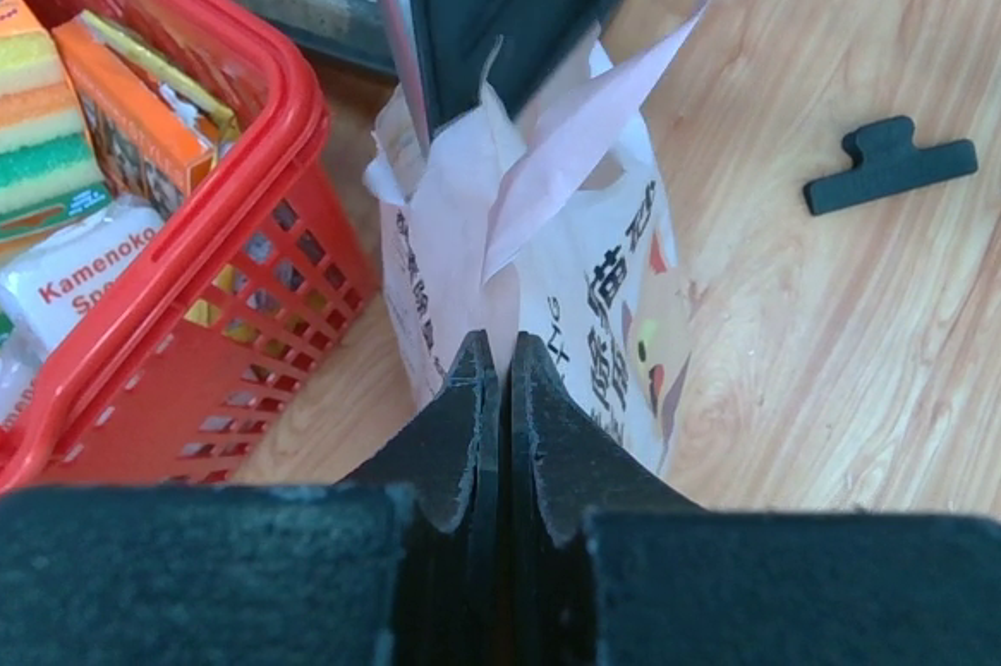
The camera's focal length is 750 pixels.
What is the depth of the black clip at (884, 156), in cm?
43.0
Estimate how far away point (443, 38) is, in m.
0.200
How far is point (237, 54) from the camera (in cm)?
23.2
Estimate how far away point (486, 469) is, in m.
0.084
